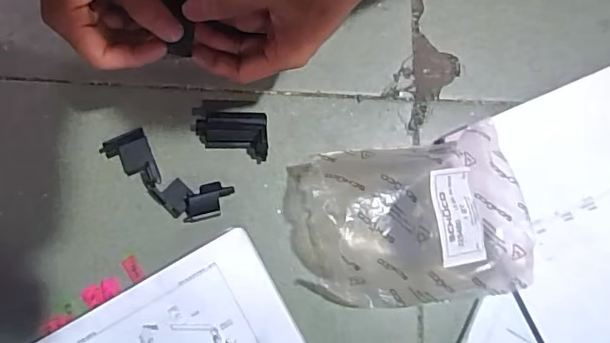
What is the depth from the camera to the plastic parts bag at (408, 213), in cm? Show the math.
Opposite edges: (291, 250), (525, 201)
Physical size across the view ~ 17.9 cm
Apparent size = sqrt((525 - 291)**2 + (250 - 201)**2) = 239 px
Focal length ~ 530 px
Distance = focal length * physical size / apparent size = 530 * 17.9 / 239 = 39.7 cm
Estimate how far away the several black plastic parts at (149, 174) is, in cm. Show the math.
Opposite edges: (105, 141), (220, 214)
Physical size across the view ~ 11.4 cm
Apparent size = sqrt((220 - 105)**2 + (214 - 141)**2) = 136 px
Distance = focal length * physical size / apparent size = 530 * 11.4 / 136 = 44.4 cm
